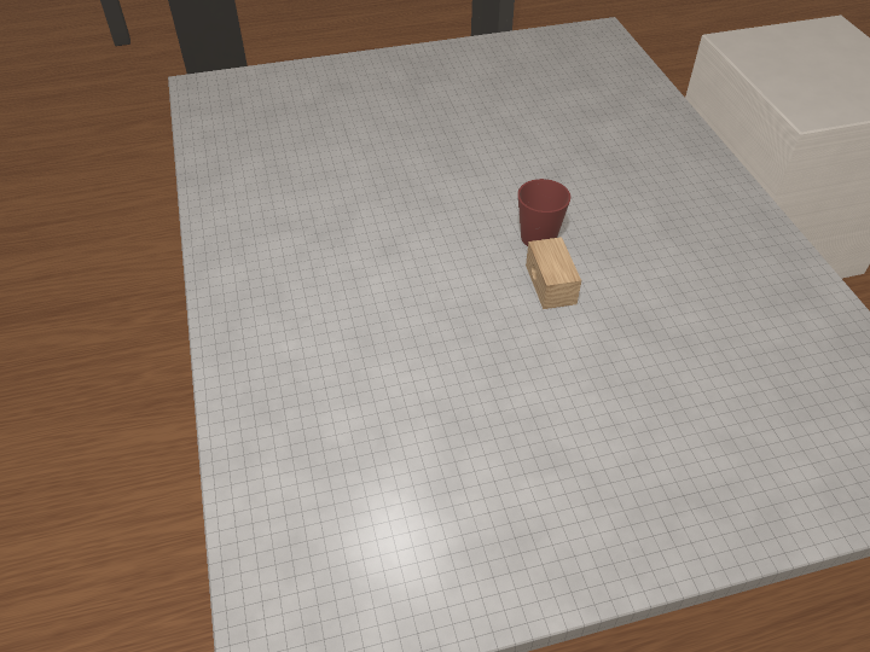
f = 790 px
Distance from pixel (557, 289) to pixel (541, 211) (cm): 11.8
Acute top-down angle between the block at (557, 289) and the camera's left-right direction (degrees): 79
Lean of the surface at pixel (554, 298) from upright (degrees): 0
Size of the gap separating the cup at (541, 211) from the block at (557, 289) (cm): 2.1
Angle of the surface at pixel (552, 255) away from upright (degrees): 90
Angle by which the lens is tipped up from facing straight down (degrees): 42
